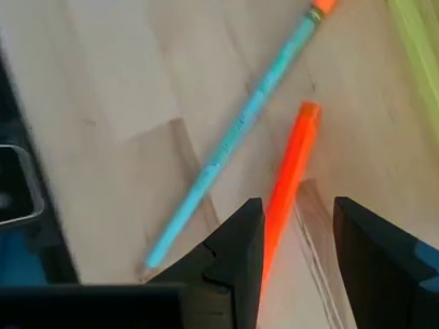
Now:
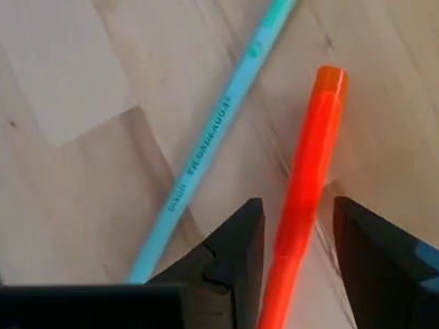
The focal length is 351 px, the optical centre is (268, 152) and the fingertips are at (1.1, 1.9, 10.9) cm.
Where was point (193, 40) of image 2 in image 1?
[223, 77]
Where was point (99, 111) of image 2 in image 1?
[153, 119]
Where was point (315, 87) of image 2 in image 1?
[301, 115]
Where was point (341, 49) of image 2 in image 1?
[321, 92]
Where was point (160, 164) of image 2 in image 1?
[192, 159]
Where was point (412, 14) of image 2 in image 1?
[368, 73]
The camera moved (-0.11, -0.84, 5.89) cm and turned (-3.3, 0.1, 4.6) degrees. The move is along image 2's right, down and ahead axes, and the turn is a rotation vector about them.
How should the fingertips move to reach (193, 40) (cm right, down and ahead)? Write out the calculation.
Same point in image 1: (223, 77)
Lens distortion: small
Corrected for the turn = (223, 77) rotated by (3.3, -0.1, -4.6) degrees = (215, 60)
Disparity in x = 215 - 193 = 22 px
Pixels from centre = 215 - 268 = -53 px
Depth = (focal length * move right - pixels from centre * move ahead) / disparity = (351 * (-0.11) - (-53) * 5.89) / 22 = (-38.61 - (-312.17)) / 22 = 273.56 / 22 = 12.4 cm
Right of the camera = (x - centre x) * depth / focal length = (193 - 268) * 12.4 / 351 = -2.6 cm
Down from the camera = (y - centre y) * depth / focal length = (40 - 152) * 12.4 / 351 = -4.0 cm
Offset = (right, down, depth) - fingertips = (-2.6, -4.0, 12.4) - (1.1, 1.9, 10.9) = (-3.7, -5.9, 1.5) cm
Between the fingers? no
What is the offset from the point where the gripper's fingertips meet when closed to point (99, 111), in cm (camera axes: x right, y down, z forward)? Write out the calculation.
Same point in image 1: (153, 119)
Lens distortion: small
Corrected for the turn = (153, 119) rotated by (3.3, -0.1, -4.6) degrees = (148, 108)
Disparity in x = 148 - 99 = 49 px
Pixels from centre = 148 - 268 = -120 px
Depth = (focal length * move right - pixels from centre * move ahead) / disparity = (351 * (-0.11) - (-120) * 5.89) / 49 = (-38.61 - (-706.8)) / 49 = 668.19 / 49 = 13.6 cm
Right of the camera = (x - centre x) * depth / focal length = (99 - 268) * 13.6 / 351 = -6.5 cm
Down from the camera = (y - centre y) * depth / focal length = (111 - 152) * 13.6 / 351 = -1.6 cm
Offset = (right, down, depth) - fingertips = (-6.5, -1.6, 13.6) - (1.1, 1.9, 10.9) = (-7.6, -3.5, 2.7) cm
Between the fingers? no
